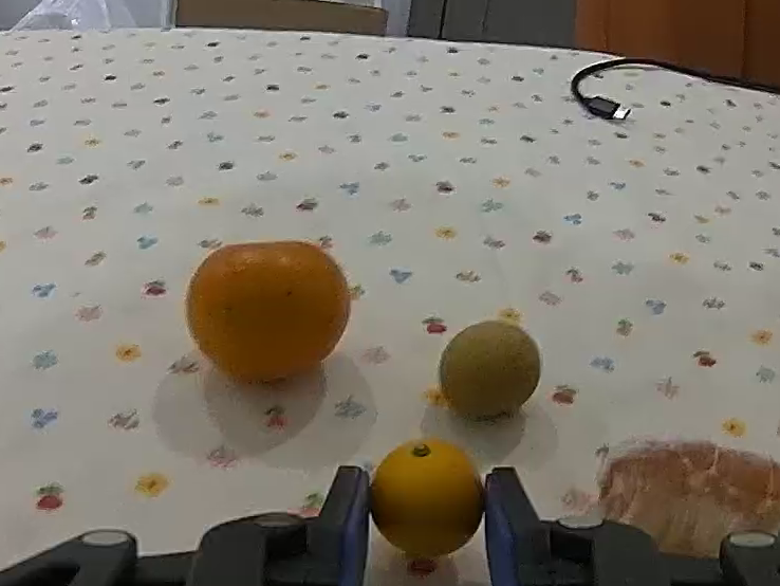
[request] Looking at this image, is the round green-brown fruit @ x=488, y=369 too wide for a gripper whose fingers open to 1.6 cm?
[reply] Yes.
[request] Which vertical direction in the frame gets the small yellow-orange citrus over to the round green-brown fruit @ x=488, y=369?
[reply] Up.
